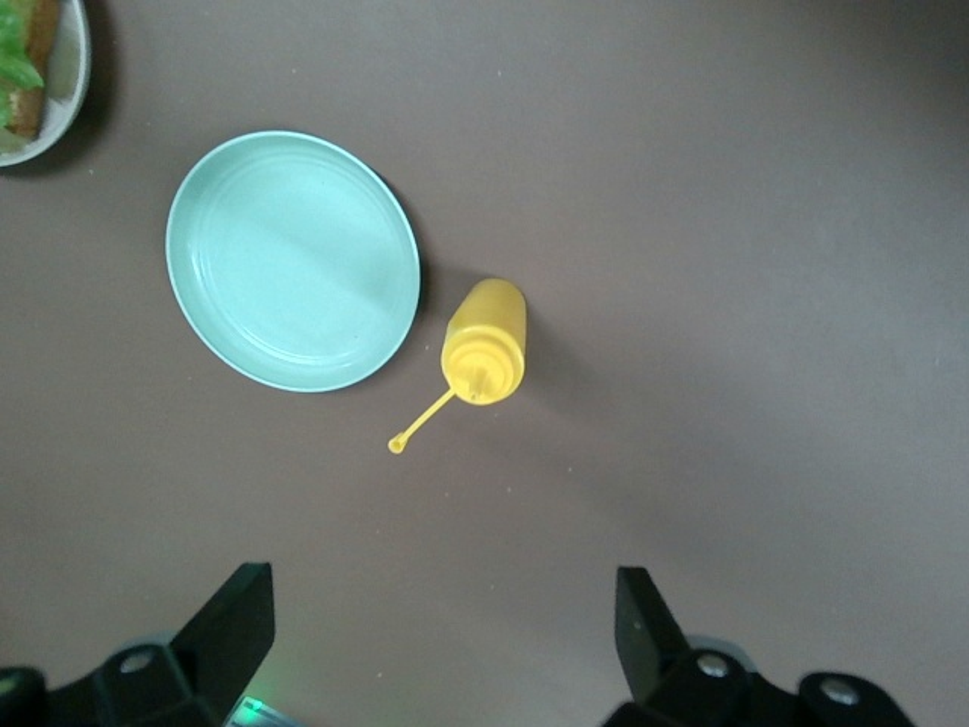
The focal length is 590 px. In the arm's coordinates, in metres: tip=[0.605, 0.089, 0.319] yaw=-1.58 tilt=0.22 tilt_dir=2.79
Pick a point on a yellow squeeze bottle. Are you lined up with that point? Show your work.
Yellow squeeze bottle: pixel (482, 355)
Where the gripper would land: (488, 375)
Offset right in the picture ≈ -0.003 m
Offset up in the picture ≈ 0.011 m
Picture right, in the arm's axes = (cos(yaw), sin(yaw)) = (cos(-1.58), sin(-1.58)) = (-0.009, -1.000)
Picture up, in the arm's axes = (-sin(yaw), cos(yaw)) = (1.000, -0.009)
Move = offset right · picture right + offset up · picture up = -0.003 · (-0.009, -1.000) + 0.011 · (1.000, -0.009) = (0.011, 0.003) m
Goal = tip + move = (0.605, 0.089) + (0.011, 0.003) = (0.616, 0.092) m
Distance to move = √(0.011² + 0.003²) = 0.011 m
Lined up (within 0.02 m)? 0.011 < 0.02, so yes
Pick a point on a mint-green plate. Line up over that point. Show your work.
Mint-green plate: pixel (291, 249)
Where the gripper would land: (488, 375)
Offset right in the picture ≈ -0.164 m
Offset up in the picture ≈ 0.049 m
Picture right, in the arm's axes = (cos(yaw), sin(yaw)) = (cos(-1.58), sin(-1.58)) = (-0.009, -1.000)
Picture up, in the arm's axes = (-sin(yaw), cos(yaw)) = (1.000, -0.009)
Move = offset right · picture right + offset up · picture up = -0.164 · (-0.009, -1.000) + 0.049 · (1.000, -0.009) = (0.050, 0.164) m
Goal = tip + move = (0.605, 0.089) + (0.050, 0.164) = (0.655, 0.253) m
Distance to move = √(0.050² + 0.164²) = 0.171 m
Already lined up (within 0.02 m)? 0.171 ≥ 0.02, so no
